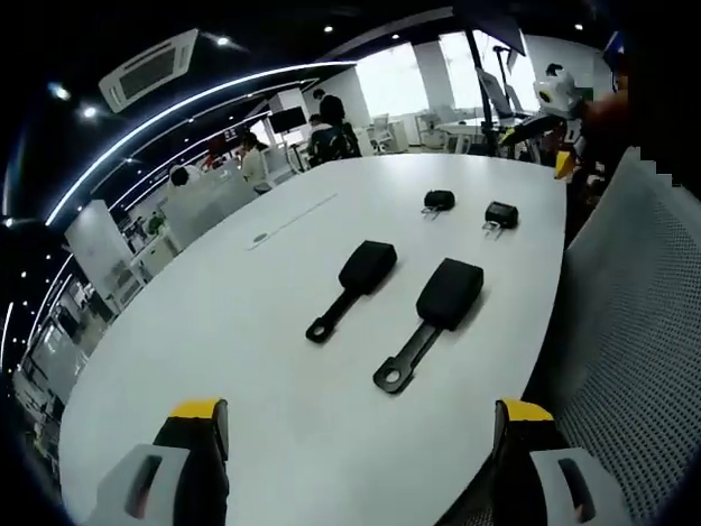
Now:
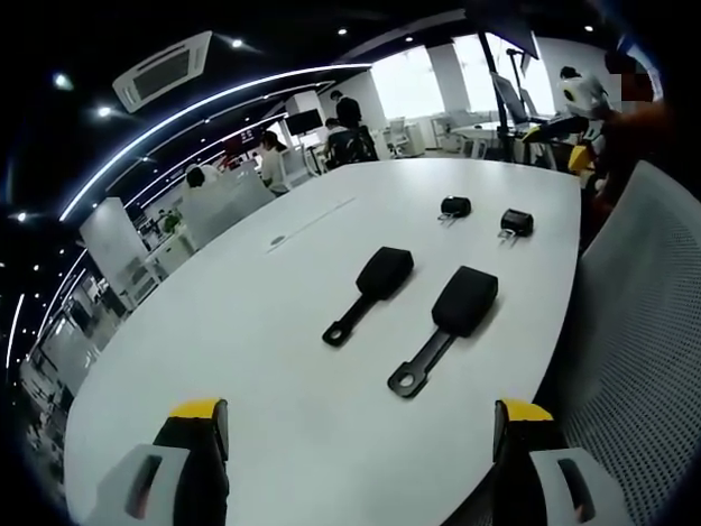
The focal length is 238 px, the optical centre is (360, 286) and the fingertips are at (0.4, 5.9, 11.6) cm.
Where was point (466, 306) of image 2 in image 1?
[451, 299]
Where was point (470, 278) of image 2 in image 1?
[455, 270]
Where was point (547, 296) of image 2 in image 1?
[534, 288]
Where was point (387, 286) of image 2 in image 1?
[370, 280]
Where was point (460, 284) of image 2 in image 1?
[444, 276]
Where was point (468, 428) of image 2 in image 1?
[457, 424]
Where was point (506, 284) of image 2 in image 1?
[491, 276]
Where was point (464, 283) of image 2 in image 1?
[449, 275]
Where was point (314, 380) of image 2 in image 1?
[298, 378]
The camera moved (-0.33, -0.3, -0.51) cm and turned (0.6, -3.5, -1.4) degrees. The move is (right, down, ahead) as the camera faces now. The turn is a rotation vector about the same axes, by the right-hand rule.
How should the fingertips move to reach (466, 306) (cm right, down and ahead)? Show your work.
In image 1: (451, 299)
Lens distortion: small
With the camera's turn undone = (451, 299) rotated by (-0.6, 3.5, 1.4) degrees = (468, 304)
Disparity in x = 468 - 466 = 2 px, too small to triangulate
Estimated depth ~ 21.7 cm
Right of the camera ~ 10.4 cm
Down from the camera ~ 2.0 cm
From the fingertips = (right, down, depth) - fingertips = (10.4, 2.0, 21.7) - (0.4, 5.9, 11.6) = (10.0, -3.9, 10.1) cm
Between the fingers? no
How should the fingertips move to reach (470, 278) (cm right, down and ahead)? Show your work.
In image 1: (455, 270)
Lens distortion: small
With the camera's turn undone = (455, 270) rotated by (-0.6, 3.5, 1.4) degrees = (473, 275)
Disparity in x = 473 - 470 = 3 px, too small to triangulate
Estimated depth ~ 23.8 cm
Right of the camera ~ 11.8 cm
Down from the camera ~ -0.8 cm
From the fingertips = (right, down, depth) - fingertips = (11.8, -0.8, 23.8) - (0.4, 5.9, 11.6) = (11.4, -6.7, 12.2) cm
Between the fingers? no
